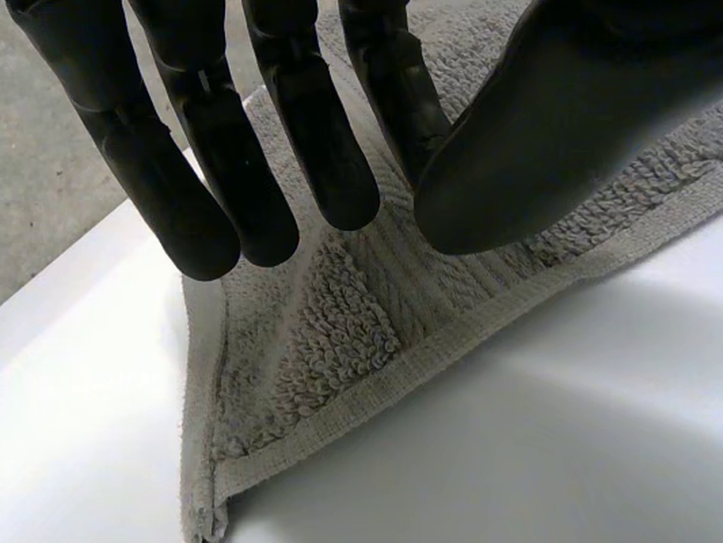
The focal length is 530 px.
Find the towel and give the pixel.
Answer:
[311,348]

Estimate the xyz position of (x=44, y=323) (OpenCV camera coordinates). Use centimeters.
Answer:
(-19.3, 3.2, 31.8)

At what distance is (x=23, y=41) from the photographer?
1.332 ft

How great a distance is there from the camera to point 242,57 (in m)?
0.512

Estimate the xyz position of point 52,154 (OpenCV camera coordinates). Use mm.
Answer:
(-254, -97, 430)

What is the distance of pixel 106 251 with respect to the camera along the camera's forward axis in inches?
14.71

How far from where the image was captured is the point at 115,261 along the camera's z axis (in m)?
0.345

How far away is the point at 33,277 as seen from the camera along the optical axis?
1.425 feet

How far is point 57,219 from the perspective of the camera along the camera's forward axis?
17.29 inches

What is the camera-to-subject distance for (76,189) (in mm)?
444

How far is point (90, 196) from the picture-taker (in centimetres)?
45.1

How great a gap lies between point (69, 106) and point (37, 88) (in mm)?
26

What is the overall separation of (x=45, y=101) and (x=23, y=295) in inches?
6.19
